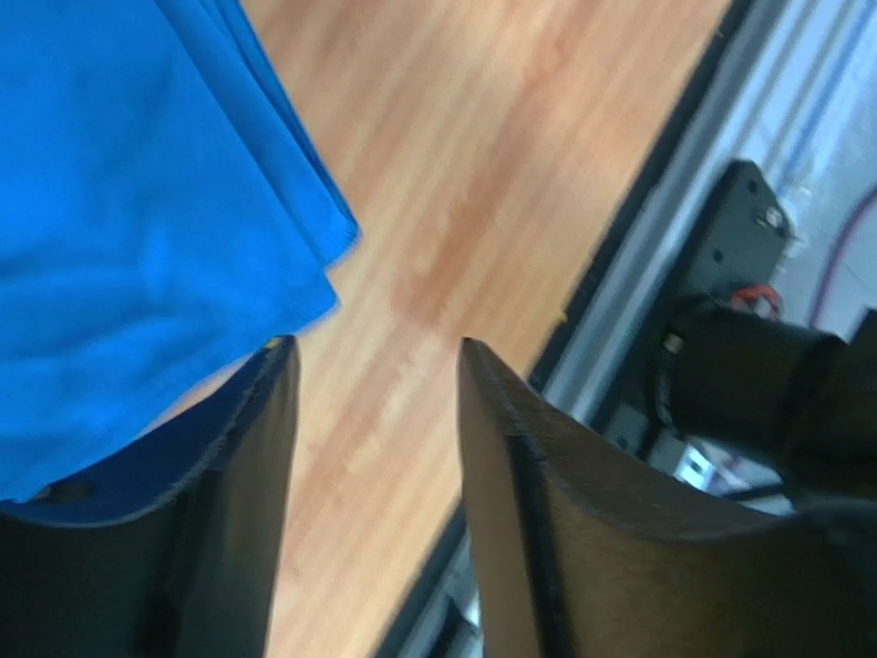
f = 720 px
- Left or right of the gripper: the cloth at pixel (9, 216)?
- left
